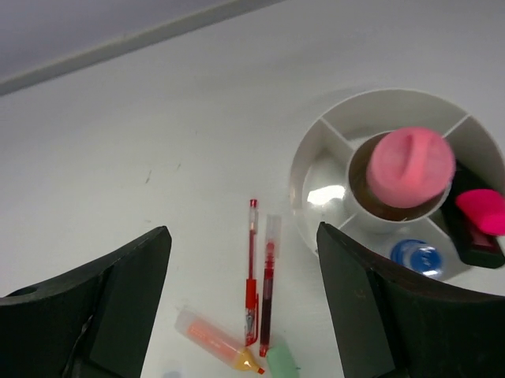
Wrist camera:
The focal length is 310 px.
Operator: Would lining up on the orange-yellow marker near <230, 350> mean heading right?
Robot: no
Operator: What's the left-right separation from the fingertips to the cap near <413, 161>? Use a full sentence.
Robot: Lining my fingers up with the cap near <413, 161> takes a sideways move of 8.6 centimetres to the right.
Operator: What's the depth to the orange-yellow marker near <230, 350>? Use a full sentence.
Robot: The camera sees the orange-yellow marker near <230, 350> at a depth of 30.7 centimetres.
Operator: Please tell me the depth of the cap near <413, 161> as seen from the camera. Use a full sentence.
Robot: Seen from the camera, the cap near <413, 161> lies at a depth of 15.7 centimetres.
